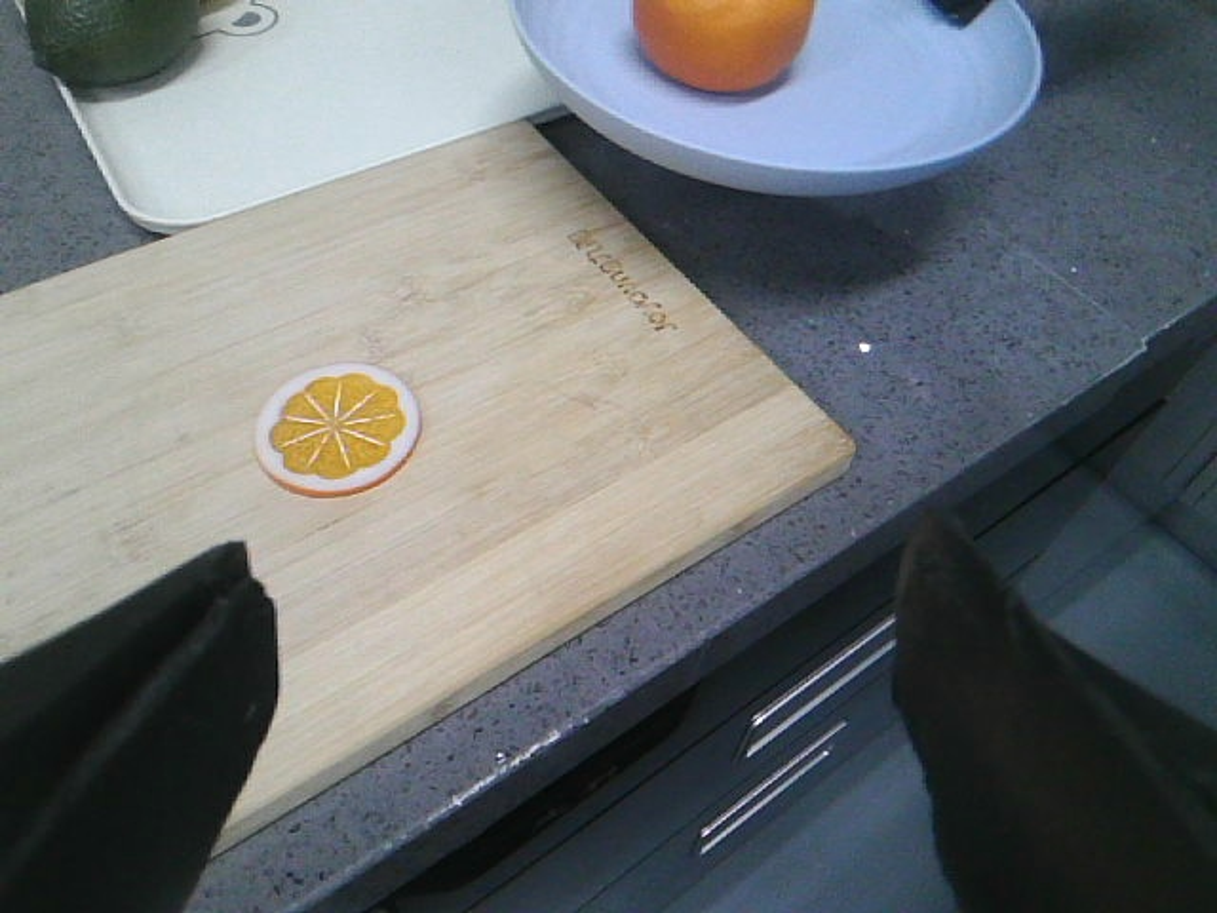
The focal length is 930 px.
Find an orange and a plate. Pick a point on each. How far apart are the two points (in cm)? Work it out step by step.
Orange: at (719, 46), depth ≈ 38.8 cm
Plate: at (894, 94), depth ≈ 41.1 cm
Difference across the image ≈ 8.0 cm
Depth difference = 41.1 - 38.8 = 2.3 cm
Distance = √(difference across the image² + depth difference²) = √(8.0² + 2.3²) = 8.3 cm
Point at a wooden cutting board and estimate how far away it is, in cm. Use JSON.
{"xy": [611, 432], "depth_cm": 34.4}
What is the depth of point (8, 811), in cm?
6.3
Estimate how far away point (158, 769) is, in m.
0.079
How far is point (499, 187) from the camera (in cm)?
42.8
